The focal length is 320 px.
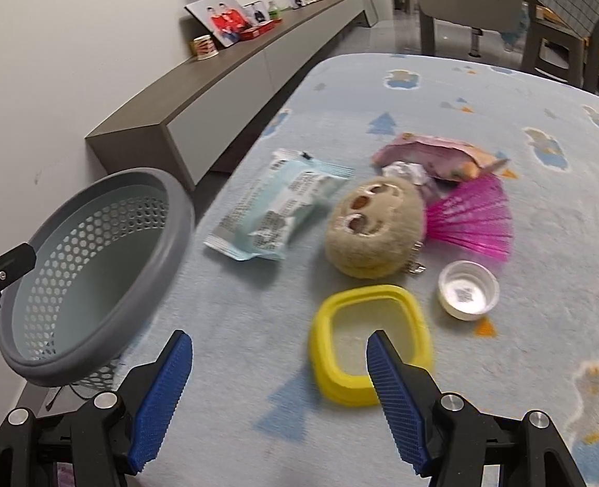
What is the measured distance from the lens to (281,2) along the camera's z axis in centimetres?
150.7

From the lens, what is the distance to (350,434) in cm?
14.8

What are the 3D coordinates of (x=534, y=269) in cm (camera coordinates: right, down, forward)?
(17.6, 1.6, 19.1)

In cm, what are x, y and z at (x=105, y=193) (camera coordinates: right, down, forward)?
(-24.8, -6.8, 35.5)

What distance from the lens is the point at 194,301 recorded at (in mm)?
223

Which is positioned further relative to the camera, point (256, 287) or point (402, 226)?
point (256, 287)

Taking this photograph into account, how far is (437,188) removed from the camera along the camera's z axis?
240 millimetres

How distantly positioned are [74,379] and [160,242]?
0.132 meters

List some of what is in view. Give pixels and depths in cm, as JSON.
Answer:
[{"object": "yellow lid", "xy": [347, 334], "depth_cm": 18.7}]

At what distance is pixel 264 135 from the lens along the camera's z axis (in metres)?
0.362

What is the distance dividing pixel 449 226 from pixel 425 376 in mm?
151

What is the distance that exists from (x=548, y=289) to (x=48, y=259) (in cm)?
53.5

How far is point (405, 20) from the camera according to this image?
2712 mm

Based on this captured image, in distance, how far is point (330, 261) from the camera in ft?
0.679

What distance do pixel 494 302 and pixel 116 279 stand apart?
464 millimetres

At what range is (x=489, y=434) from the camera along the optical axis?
0.063 m

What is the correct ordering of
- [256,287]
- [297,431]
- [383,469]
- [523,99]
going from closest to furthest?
[383,469]
[297,431]
[256,287]
[523,99]

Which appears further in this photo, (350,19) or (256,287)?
(350,19)
